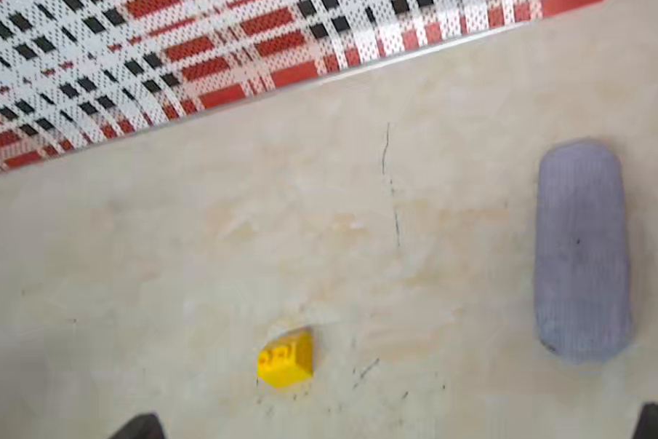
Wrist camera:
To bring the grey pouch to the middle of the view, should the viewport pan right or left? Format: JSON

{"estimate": "right"}

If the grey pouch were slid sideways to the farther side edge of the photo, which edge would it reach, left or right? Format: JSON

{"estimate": "left"}

